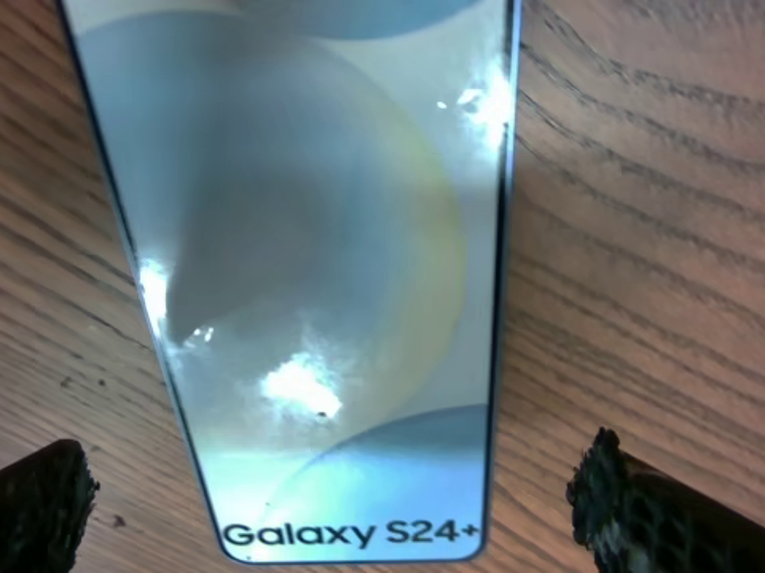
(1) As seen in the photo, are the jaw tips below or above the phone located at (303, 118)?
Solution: In the photo, the jaw tips are below the phone located at (303, 118).
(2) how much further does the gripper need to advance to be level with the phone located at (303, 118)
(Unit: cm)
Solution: That'd be 2.3 cm.
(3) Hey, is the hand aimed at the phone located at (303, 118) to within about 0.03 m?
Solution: No
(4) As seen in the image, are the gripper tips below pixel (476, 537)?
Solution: No.
